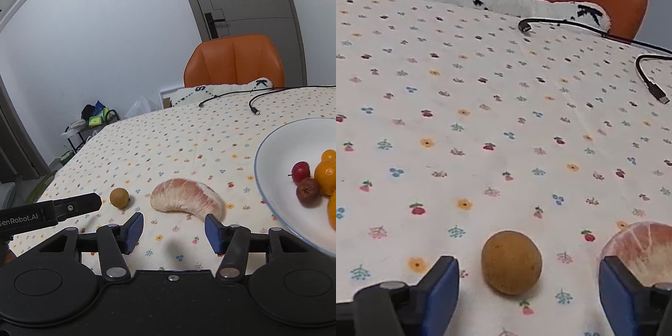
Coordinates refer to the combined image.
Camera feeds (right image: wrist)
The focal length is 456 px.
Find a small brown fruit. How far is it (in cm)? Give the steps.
Position in the image: (512, 262)
Opposite edges: (511, 231), (511, 298)
Size in pixels = 298 − 231 = 67 px
Physical size ≈ 2.7 cm
Distance from the camera = focal length × physical size / size in pixels = 456 × 2.7 / 67 = 18.4 cm
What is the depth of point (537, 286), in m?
0.191
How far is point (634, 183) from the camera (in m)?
0.284
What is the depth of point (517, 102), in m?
0.319
